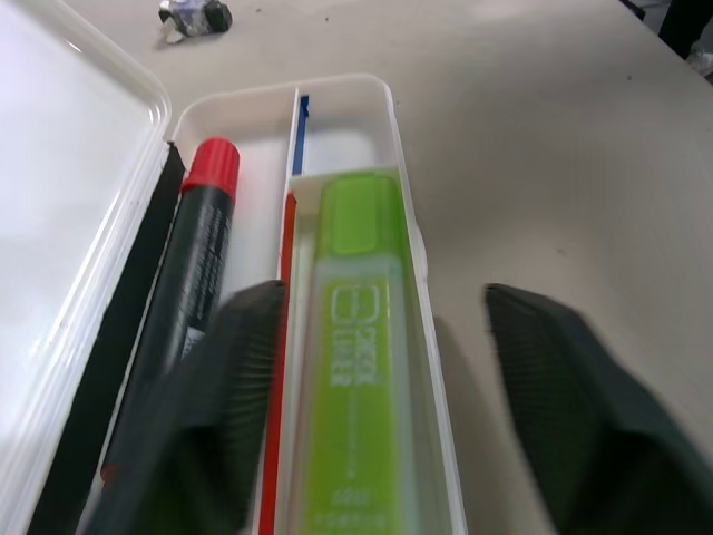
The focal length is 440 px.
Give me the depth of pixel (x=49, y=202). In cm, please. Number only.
12.5
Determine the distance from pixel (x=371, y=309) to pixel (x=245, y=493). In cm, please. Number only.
4.9
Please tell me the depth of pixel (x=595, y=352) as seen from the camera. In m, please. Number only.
0.074
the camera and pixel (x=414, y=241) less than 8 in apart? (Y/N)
Y
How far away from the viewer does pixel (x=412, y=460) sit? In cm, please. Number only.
9.2
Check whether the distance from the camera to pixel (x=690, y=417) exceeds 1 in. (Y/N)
Y
